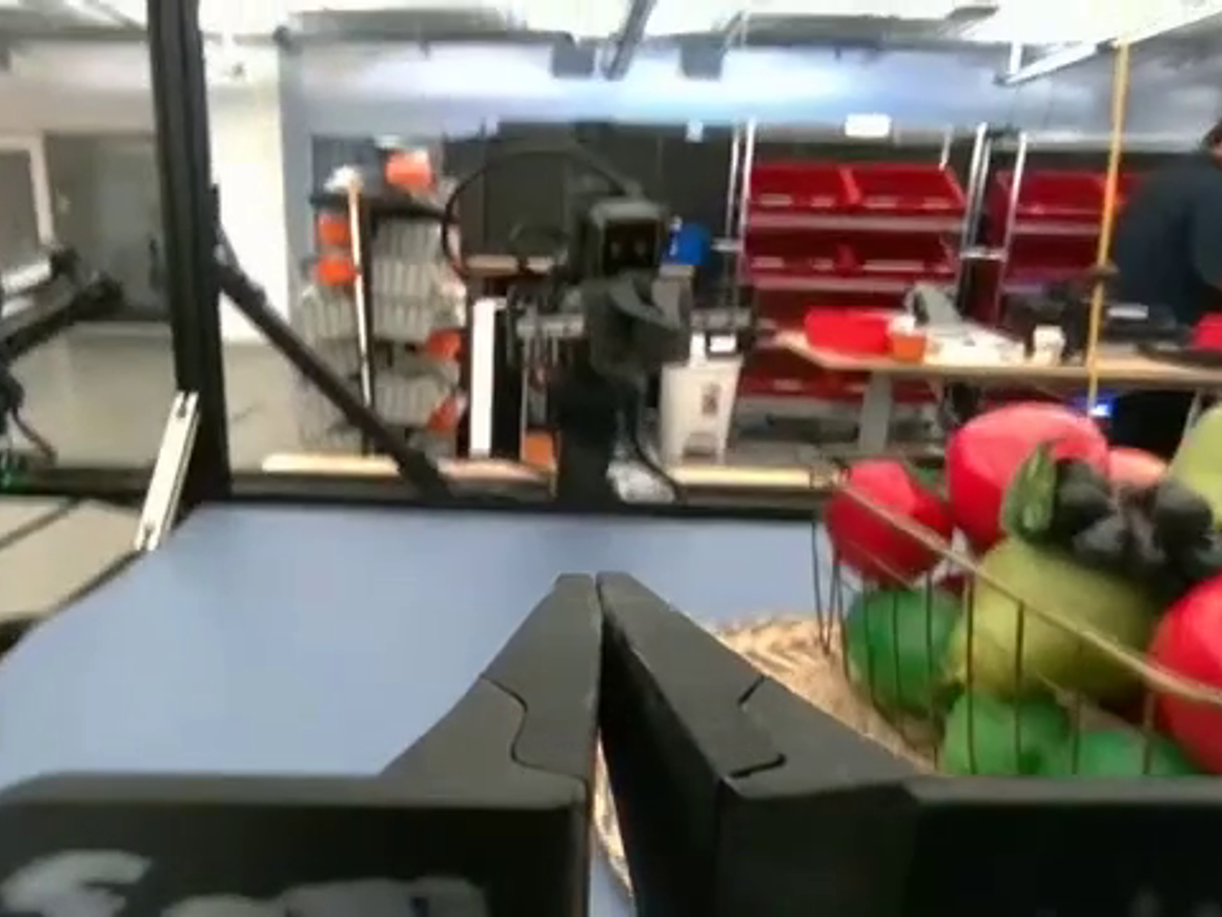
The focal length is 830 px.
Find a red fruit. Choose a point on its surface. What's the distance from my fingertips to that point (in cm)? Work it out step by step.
Where the fingertips would meet: at (590, 601), depth ≈ 10.9 cm
Red fruit: at (882, 551), depth ≈ 42.3 cm
Ahead = object depth - fingertip depth = 42.3 - 10.9 = 31.4 cm
Right of the fingertips ≈ 18.1 cm
Down from the fingertips ≈ 2.8 cm
Distance = √(ahead² + right² + down²) = √(31.4² + 18.1² + 2.8²) = 36.4 cm
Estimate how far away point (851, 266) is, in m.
3.886
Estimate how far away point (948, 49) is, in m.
4.458
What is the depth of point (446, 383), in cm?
287.0
